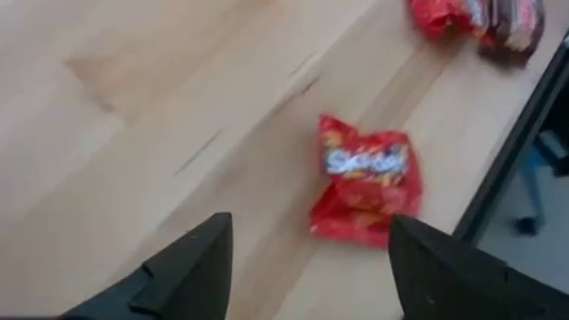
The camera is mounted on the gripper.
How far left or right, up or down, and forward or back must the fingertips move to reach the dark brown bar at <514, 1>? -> Travel 6.6 inches right, 2.4 inches up and 9.2 inches forward.
